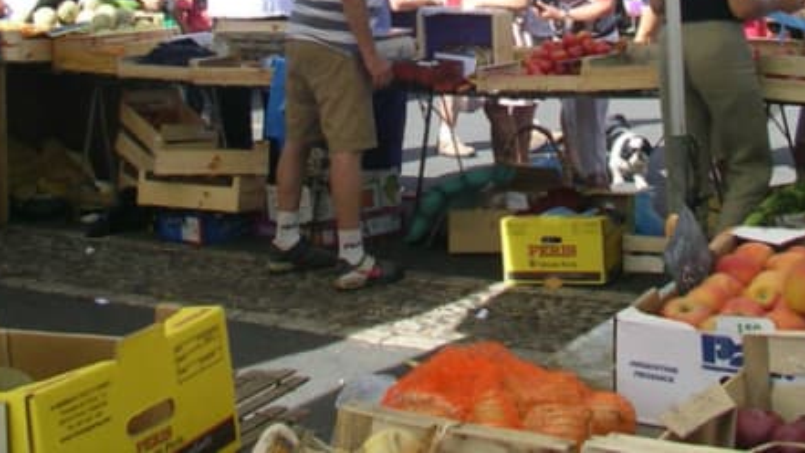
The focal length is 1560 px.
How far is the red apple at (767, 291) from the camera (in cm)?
354.3
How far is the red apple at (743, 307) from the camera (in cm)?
349.2
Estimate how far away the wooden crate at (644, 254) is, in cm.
709.4
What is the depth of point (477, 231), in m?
7.637
